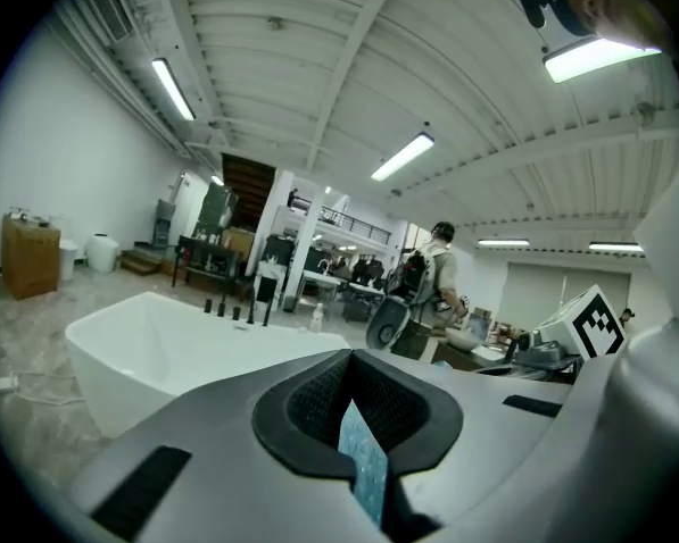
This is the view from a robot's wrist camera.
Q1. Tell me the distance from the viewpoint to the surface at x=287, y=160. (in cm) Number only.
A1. 293.2

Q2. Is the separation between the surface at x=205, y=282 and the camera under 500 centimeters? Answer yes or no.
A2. Yes.

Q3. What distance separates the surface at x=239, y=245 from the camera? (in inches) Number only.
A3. 114.4

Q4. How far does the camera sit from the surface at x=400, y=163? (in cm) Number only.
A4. 185.8

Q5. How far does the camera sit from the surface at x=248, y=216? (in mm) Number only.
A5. 4386

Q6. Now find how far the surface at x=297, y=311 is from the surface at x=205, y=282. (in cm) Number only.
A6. 179.0

